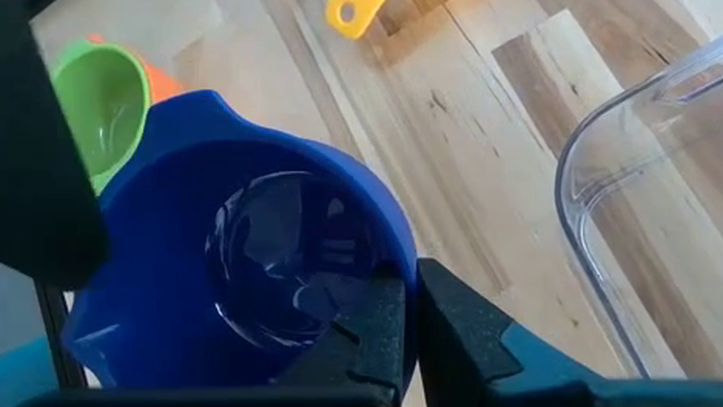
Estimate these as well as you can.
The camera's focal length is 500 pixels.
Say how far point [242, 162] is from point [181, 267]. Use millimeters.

about 34 mm

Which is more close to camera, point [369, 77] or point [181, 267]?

point [181, 267]

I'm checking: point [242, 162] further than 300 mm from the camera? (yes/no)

no

